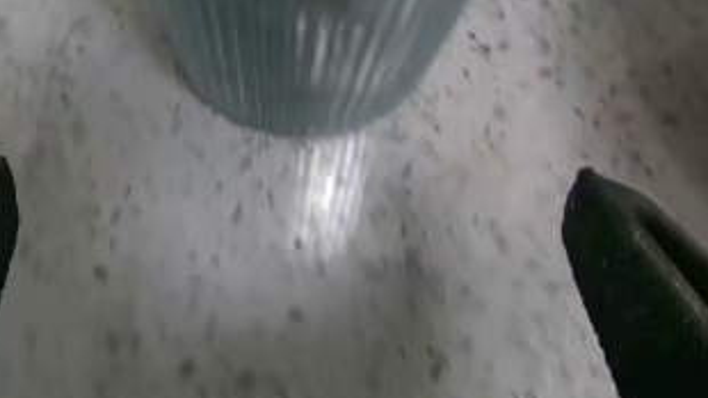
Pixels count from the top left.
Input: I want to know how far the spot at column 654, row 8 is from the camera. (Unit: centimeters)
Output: That's 21.4 cm.
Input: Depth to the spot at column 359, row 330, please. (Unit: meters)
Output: 0.175 m, roughly.
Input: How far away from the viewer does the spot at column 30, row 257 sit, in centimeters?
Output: 16.9 cm from the camera.
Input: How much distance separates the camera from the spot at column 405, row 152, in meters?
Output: The spot at column 405, row 152 sits about 0.191 m away.
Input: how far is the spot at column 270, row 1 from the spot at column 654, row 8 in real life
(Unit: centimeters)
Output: About 12.6 cm, straight-line.
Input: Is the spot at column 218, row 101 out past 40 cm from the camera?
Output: nope
